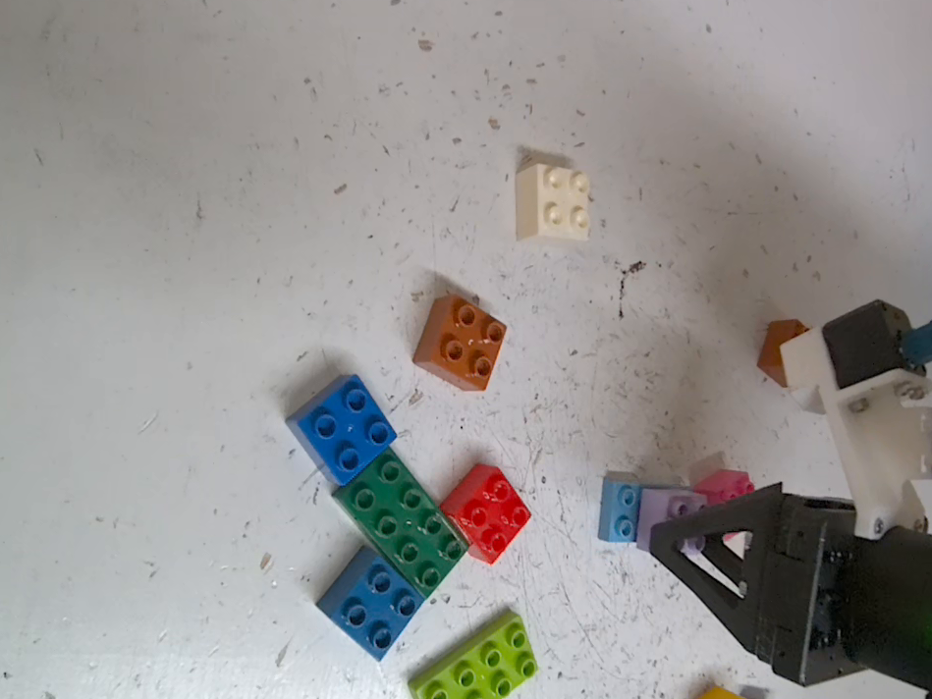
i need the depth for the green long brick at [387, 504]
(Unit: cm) That's 28.8 cm.
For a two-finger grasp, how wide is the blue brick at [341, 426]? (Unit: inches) Maybe 1.3 in.
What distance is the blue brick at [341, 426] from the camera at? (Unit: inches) Around 10.5 in.
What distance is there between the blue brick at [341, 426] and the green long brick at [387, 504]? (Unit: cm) It comes to 4.2 cm.
